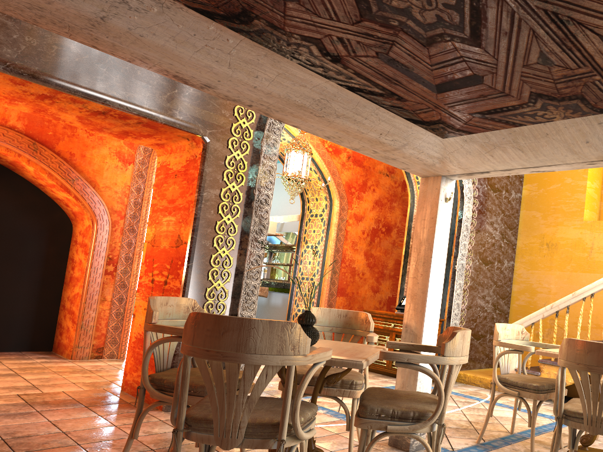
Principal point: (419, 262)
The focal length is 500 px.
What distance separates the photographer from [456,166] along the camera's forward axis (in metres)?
4.17

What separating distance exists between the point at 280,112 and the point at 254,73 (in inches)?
19.3

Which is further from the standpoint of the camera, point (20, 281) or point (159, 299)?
point (20, 281)

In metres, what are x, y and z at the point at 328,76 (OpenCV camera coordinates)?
(-0.56, -1.07, 2.90)

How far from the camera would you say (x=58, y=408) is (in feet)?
15.1

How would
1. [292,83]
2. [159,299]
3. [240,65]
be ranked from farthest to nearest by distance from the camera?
1. [159,299]
2. [292,83]
3. [240,65]

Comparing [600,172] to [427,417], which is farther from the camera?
[600,172]

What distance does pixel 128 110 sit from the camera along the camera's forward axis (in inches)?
176

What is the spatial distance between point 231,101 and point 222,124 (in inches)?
85.3

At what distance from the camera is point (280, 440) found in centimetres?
245

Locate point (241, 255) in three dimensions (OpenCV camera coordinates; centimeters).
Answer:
(-194, -7, 537)

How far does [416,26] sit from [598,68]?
931mm

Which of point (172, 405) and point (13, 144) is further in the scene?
point (13, 144)

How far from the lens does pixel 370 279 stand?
37.2ft

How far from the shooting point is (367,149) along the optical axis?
3.96 metres

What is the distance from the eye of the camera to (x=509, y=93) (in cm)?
287

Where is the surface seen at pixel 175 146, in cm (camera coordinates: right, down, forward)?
(-267, -124, 538)

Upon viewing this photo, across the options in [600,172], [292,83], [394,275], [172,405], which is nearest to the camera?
[172,405]

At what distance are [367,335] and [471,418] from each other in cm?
248

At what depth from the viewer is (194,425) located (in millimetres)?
2457

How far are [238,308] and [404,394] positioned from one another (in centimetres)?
259

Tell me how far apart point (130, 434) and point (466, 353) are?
2213mm

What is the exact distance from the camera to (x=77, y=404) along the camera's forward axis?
15.8ft
